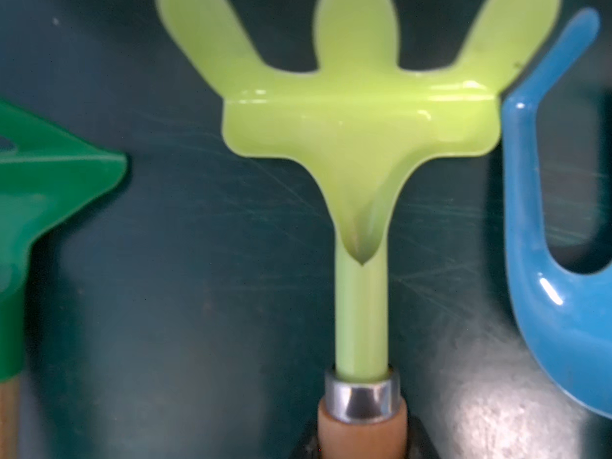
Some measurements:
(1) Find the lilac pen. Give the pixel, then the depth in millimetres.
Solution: I can't answer that: there isn't a lilac pen in the photo.
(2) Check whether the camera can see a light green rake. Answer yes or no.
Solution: yes
